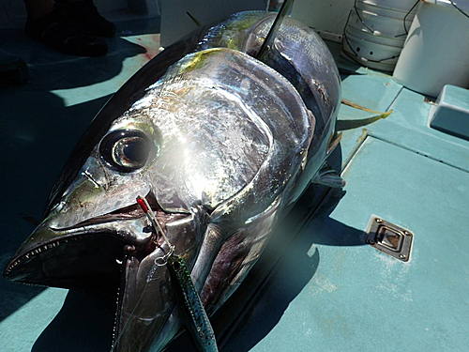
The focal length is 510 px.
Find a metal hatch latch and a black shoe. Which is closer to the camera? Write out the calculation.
Metal hatch latch: at (389, 238), depth ≈ 113.3 cm
Black shoe: at (65, 35), depth ≈ 173.8 cm
Depths: 113.3 < 173.8
Answer: metal hatch latch
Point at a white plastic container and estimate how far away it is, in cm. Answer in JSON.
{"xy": [379, 23], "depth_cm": 209.2}
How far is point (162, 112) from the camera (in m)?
0.79
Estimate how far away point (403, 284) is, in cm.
102.9
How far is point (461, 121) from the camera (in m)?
1.67
